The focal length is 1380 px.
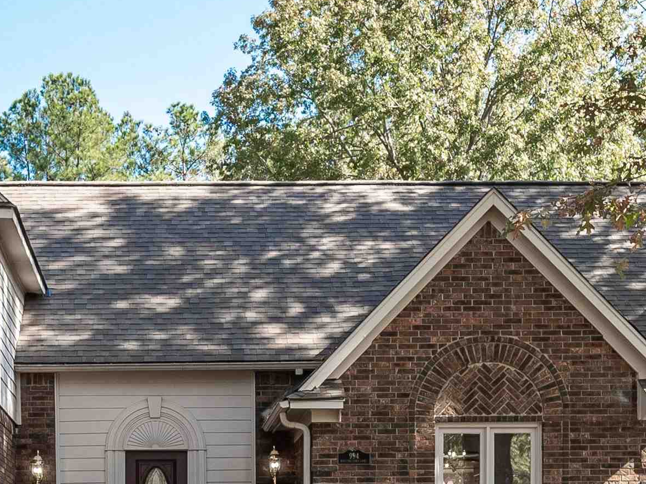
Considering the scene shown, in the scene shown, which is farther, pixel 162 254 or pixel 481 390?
pixel 162 254

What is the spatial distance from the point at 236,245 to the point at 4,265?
4.96 meters

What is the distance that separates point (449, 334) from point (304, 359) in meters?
2.74

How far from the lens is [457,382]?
19.3 m

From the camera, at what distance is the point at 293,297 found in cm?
2264

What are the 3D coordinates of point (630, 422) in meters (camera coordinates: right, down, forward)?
(4.29, 2.52, 19.20)

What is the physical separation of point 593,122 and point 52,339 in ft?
29.3

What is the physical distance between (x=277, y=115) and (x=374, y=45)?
4.11 metres

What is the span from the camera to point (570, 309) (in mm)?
19353

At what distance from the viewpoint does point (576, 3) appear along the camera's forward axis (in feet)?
122

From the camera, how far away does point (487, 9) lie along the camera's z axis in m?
40.4

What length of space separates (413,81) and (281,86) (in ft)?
14.6

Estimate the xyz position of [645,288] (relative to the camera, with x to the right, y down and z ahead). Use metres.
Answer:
(5.49, 0.80, 23.51)

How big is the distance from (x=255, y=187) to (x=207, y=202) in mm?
1139

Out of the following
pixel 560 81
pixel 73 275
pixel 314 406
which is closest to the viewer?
pixel 314 406

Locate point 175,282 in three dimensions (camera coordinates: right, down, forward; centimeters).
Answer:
(-245, 68, 2291)

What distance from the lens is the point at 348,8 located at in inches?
1568

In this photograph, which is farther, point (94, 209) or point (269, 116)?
point (269, 116)

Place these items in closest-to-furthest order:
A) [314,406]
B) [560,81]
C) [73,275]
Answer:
[314,406] < [73,275] < [560,81]

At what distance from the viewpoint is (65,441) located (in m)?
21.3

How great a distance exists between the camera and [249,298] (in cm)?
2255

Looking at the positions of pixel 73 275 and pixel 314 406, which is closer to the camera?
pixel 314 406

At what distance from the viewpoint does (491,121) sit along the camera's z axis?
39.1 meters
